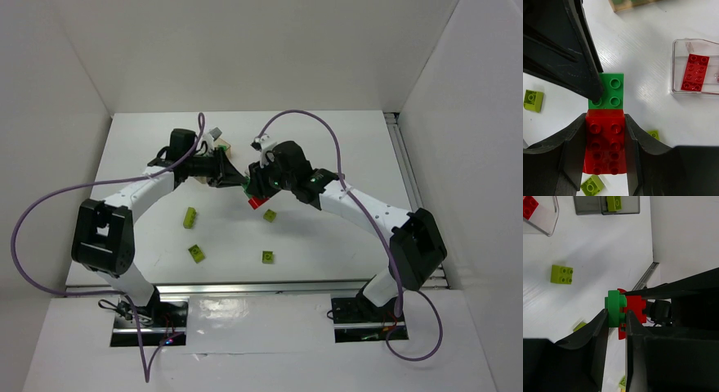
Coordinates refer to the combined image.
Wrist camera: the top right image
From where the picture was taken, the red brick at pixel (605, 147) is about 133mm away.
From where the picture was taken, the green brick at pixel (612, 96) is about 140mm away.
From where the picture was taken, the tan tray at pixel (624, 7) is about 323mm away.
